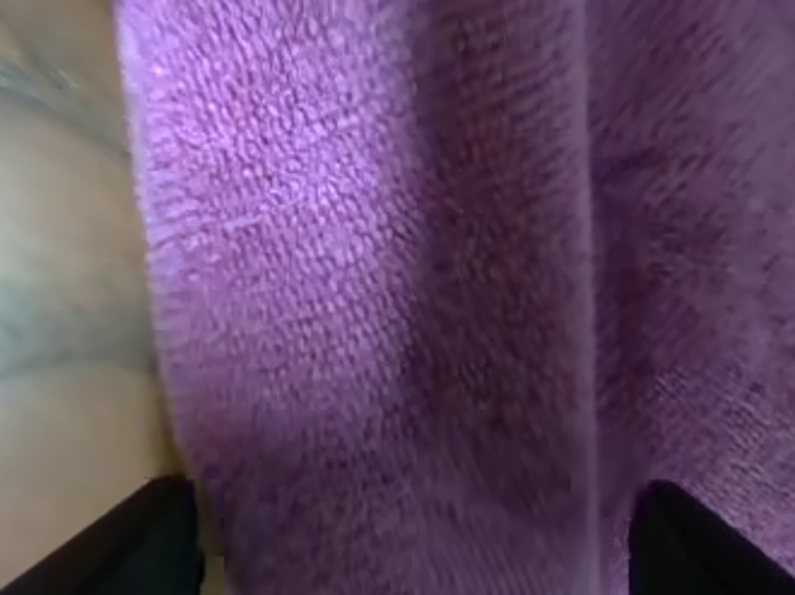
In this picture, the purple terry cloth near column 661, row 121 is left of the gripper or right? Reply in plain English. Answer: With respect to the fingers, the purple terry cloth near column 661, row 121 is located on the right.
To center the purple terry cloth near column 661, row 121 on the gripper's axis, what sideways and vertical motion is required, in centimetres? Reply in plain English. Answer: In the gripper frame, pointing the fingers straight at the purple terry cloth near column 661, row 121 calls for a shift of 3.5 centimetres right and 4.3 centimetres up.
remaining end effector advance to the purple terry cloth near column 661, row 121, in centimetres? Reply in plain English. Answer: The fingertips would draw even with the purple terry cloth near column 661, row 121 after a forward move of 3.4 centimetres.
